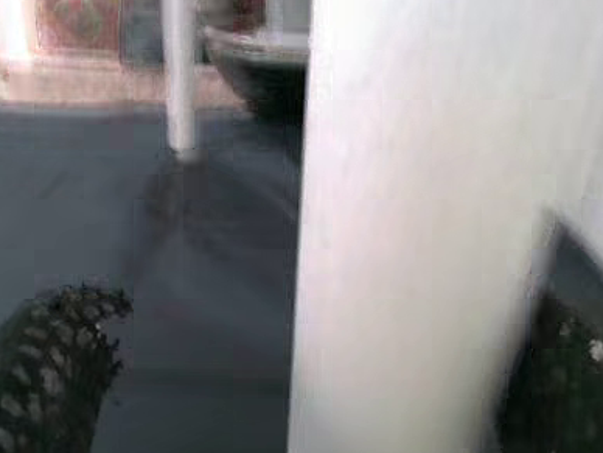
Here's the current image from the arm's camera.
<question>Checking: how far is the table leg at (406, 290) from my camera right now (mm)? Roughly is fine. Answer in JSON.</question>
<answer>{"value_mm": 72}</answer>
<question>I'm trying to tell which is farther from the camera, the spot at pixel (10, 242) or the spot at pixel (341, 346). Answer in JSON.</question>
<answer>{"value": "spot at pixel (10, 242)"}</answer>
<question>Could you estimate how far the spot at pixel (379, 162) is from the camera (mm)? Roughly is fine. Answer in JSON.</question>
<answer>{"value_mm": 68}</answer>
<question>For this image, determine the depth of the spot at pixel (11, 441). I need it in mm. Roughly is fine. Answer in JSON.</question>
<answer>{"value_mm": 60}</answer>
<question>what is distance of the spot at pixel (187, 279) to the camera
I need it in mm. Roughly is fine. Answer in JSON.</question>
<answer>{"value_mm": 383}</answer>
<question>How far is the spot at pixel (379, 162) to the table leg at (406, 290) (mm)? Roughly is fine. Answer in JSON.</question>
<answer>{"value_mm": 15}</answer>
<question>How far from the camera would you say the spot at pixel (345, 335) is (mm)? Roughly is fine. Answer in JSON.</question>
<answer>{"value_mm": 76}</answer>
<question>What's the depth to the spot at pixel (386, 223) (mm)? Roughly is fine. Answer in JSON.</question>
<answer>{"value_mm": 70}</answer>
